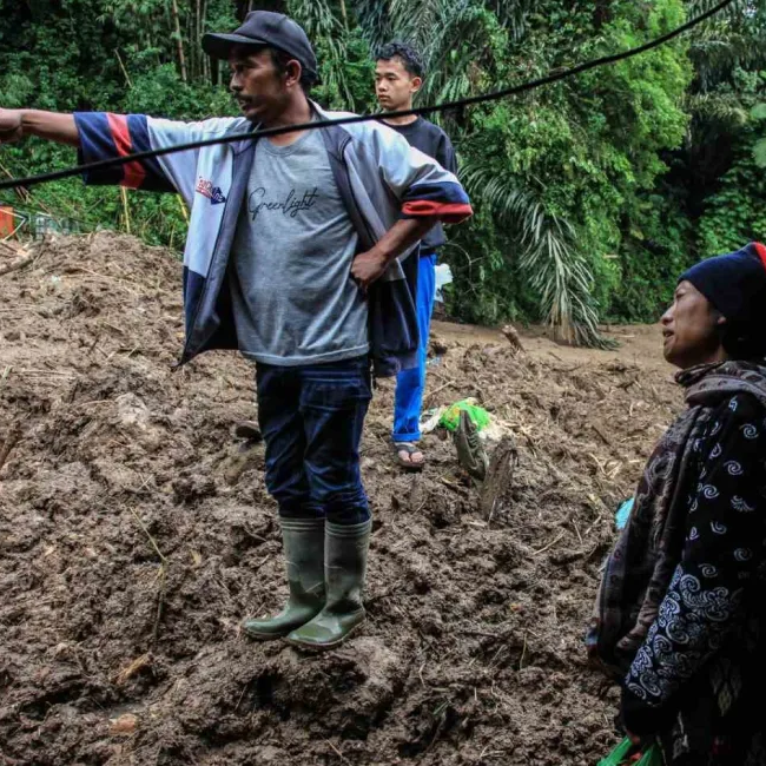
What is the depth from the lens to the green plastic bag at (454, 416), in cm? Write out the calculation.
Opposite edges: (438, 420), (490, 419)
Real size parallel to the image plane ~ 28.4 cm
Size in the image = sqrt((490 - 438)**2 + (420 - 419)**2) = 52 px
Focal length ~ 990 px
Distance = focal length * real size / size in the image = 990 * 28.4 / 52 = 540.7 cm
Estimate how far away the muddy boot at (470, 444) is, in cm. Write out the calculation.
Opposite edges: (461, 410), (480, 480)
Real size parallel to the image plane ~ 35.6 cm
Size in the image = sqrt((480 - 461)**2 + (480 - 410)**2) = 73 px
Distance = focal length * real size / size in the image = 990 * 35.6 / 73 = 482.8 cm
